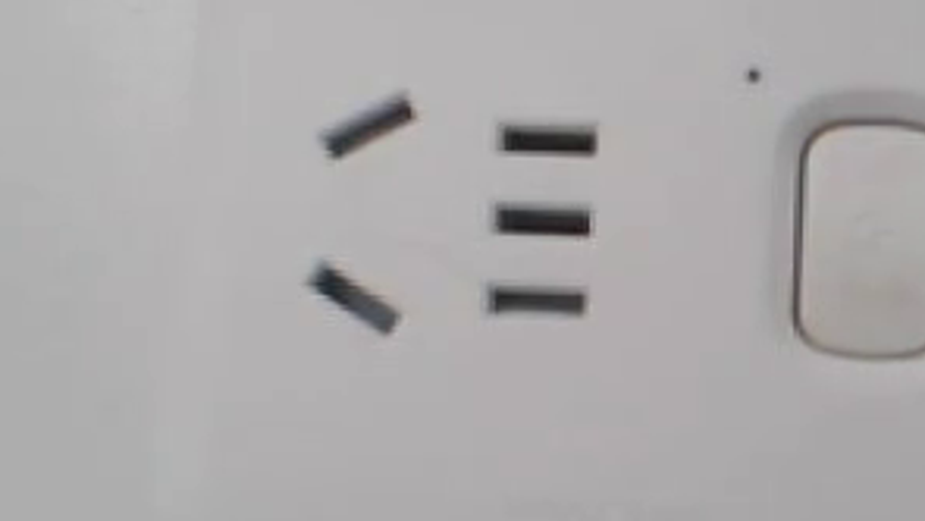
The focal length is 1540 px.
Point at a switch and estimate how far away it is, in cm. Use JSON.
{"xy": [873, 174], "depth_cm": 11.4}
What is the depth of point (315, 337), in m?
0.117
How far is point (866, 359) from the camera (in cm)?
11.2
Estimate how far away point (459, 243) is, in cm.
11.6
